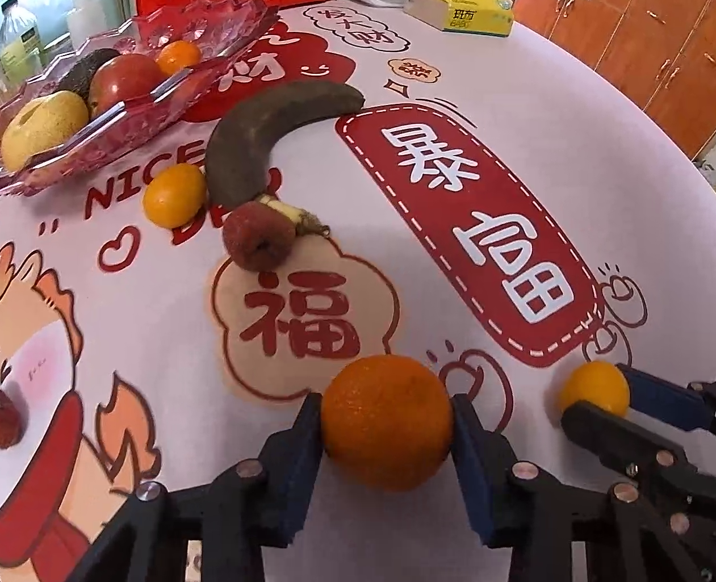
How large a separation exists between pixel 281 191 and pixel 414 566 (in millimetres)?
190

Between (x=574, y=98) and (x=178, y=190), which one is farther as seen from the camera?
(x=574, y=98)

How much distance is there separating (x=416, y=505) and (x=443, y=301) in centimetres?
9.0

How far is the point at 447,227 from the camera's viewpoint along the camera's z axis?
0.181 metres

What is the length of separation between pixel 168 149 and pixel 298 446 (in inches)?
8.47

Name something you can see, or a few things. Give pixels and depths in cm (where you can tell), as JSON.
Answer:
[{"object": "tangerine", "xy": [174, 195], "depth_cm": 15.0}, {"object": "apple", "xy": [126, 80], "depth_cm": 15.4}, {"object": "red lychee", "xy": [258, 236], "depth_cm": 14.0}, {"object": "pear", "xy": [44, 127]}, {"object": "pink glass tray", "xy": [117, 130]}, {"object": "desk", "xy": [498, 130], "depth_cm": 24.1}]

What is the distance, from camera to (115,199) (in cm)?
17.7

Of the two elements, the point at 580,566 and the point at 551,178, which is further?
the point at 551,178

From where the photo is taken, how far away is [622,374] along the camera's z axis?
11.5 cm

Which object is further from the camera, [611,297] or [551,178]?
[551,178]

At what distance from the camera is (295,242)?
167mm

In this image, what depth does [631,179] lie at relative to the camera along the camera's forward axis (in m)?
0.244

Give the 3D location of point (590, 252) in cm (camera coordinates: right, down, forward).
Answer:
(14.6, -2.7, 18.6)

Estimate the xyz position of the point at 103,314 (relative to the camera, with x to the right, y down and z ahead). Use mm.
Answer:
(-127, 9, 140)

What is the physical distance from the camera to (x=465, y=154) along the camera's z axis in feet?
0.711

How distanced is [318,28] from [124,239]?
34.0cm

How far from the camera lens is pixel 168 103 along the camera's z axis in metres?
0.139

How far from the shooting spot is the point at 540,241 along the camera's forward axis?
18.4 centimetres
